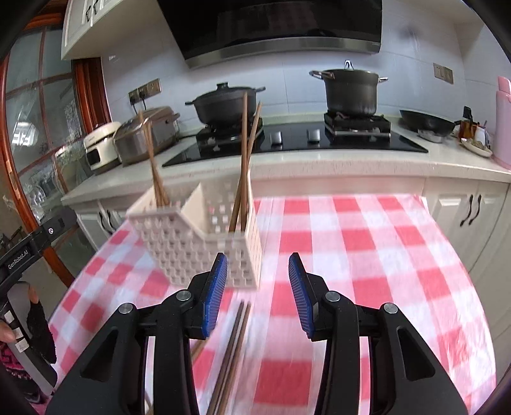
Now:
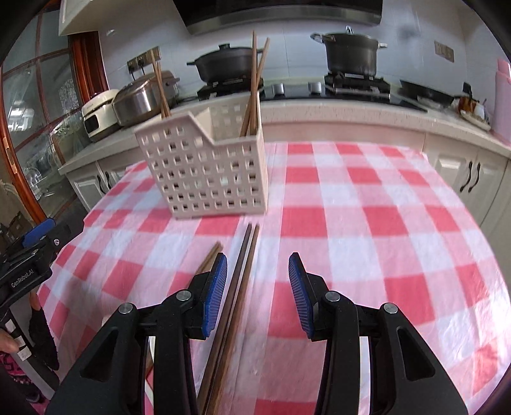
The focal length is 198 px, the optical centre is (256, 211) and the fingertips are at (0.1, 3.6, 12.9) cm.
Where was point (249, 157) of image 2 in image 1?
[239, 249]
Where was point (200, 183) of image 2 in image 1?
[194, 265]
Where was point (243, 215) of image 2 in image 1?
[237, 290]
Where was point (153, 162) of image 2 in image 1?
[147, 242]
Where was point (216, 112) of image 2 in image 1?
[207, 190]
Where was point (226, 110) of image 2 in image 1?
[217, 188]
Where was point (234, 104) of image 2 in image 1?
[225, 182]
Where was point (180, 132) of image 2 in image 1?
[171, 223]
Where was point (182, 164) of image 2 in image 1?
[175, 250]
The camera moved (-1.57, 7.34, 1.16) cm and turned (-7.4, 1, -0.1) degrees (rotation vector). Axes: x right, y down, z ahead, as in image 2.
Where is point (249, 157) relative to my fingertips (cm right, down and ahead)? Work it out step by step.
In image 1: (239, 249)
Lens distortion: small
Corrected for the turn = (239, 249) rotated by (7.4, -1, 0.1) degrees = (236, 223)
Disparity in y = 223 - 157 = 66 px
Pixels from centre = 223 - 211 = 12 px
Depth = (focal length × move down - pixels from centre × move ahead) / disparity = (198 × 7.34 - 12 × 1.16) / 66 = (1453.32 - 13.92) / 66 = 1439.4 / 66 = 21.8 cm
Right of the camera = (x - centre x) × depth / focal length = (249 - 256) × 21.8 / 198 = -0.8 cm
Down from the camera = (y - centre y) × depth / focal length = (157 - 211) × 21.8 / 198 = -5.9 cm
From the fingertips = (right, down, depth) - fingertips = (-0.8, -5.9, 21.8) - (0.1, 3.6, 12.9) = (-0.9, -9.5, 8.9) cm
Between the fingers? no
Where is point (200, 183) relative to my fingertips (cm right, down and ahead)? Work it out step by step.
In image 1: (194, 265)
Lens distortion: too large to triangulate
Estimated depth ≈ 24.0 cm
Right of the camera ≈ -7.2 cm
Down from the camera ≈ -3.5 cm
From the fingertips = (right, down, depth) - fingertips = (-7.2, -3.5, 24.0) - (0.1, 3.6, 12.9) = (-7.3, -7.1, 11.1) cm
Between the fingers? no
